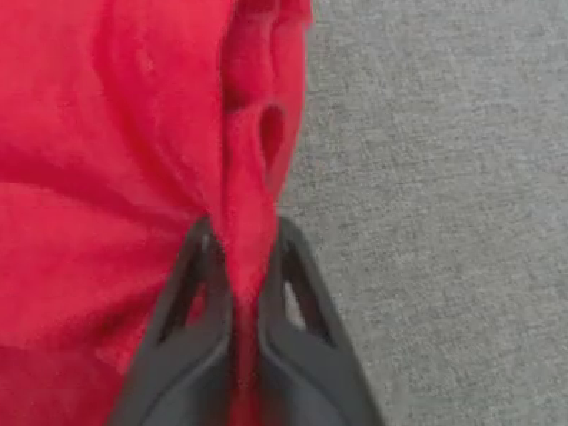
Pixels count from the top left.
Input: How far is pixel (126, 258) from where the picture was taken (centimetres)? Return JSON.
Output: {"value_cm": 11.9}
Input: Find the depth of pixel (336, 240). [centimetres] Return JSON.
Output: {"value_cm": 18.1}
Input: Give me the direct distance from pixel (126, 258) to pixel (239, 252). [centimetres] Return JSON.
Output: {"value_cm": 3.1}
